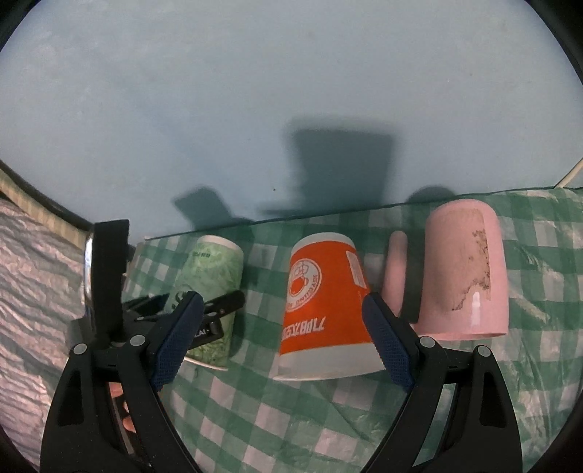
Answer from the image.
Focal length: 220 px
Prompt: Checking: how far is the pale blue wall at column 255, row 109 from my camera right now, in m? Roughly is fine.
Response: 0.15 m

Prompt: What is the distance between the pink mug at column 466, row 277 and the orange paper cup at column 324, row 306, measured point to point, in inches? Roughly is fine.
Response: 4 in

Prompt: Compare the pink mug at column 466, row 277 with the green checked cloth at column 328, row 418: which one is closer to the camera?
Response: the pink mug

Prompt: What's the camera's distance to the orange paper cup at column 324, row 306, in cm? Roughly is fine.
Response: 13 cm

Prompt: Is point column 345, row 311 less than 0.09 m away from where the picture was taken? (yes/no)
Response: no

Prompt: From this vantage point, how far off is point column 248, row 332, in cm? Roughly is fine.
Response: 23 cm

